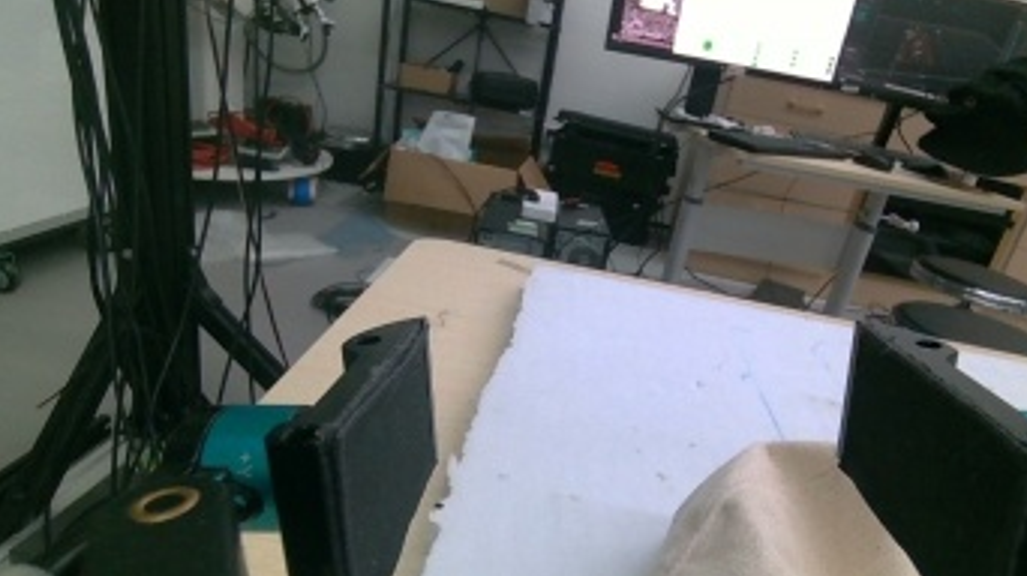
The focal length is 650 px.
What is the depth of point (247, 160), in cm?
223.8
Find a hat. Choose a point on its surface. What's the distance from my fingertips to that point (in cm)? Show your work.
Where the fingertips would meet: at (636, 368), depth ≈ 11.2 cm
Hat: at (995, 115), depth ≈ 148.7 cm
Forward = object depth - fingertip depth = 148.7 - 11.2 = 137.5 cm
Right of the fingertips ≈ 96.1 cm
Down from the fingertips ≈ -50.2 cm
Straight-line distance = √(forward² + right² + down²) = √(137.5² + 96.1² + (-50.2)²) = 175.1 cm
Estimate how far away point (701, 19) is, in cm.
158.0
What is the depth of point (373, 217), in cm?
245.6
